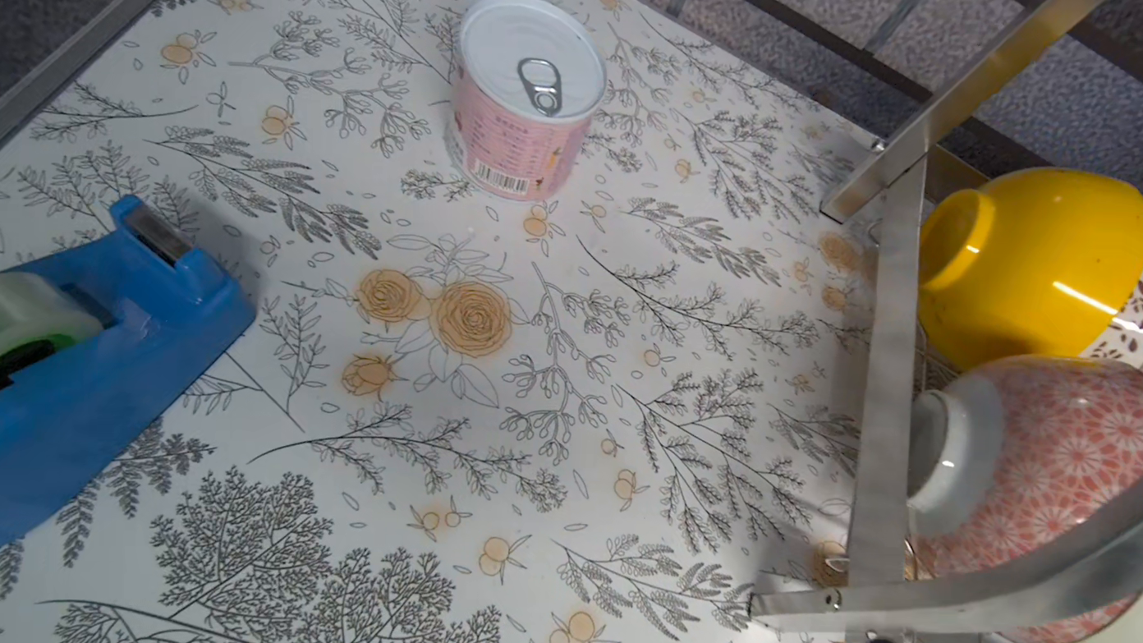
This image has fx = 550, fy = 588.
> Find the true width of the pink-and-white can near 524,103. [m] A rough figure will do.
0.07 metres.
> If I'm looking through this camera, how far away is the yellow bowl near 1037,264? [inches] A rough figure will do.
10 inches.
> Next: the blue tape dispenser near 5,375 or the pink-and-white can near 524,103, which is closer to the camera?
The blue tape dispenser.
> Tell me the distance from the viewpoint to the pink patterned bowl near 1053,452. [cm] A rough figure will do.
20 centimetres.
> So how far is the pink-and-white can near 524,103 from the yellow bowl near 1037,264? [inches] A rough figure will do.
10 inches.
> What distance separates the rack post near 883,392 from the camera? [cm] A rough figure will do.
26 centimetres.
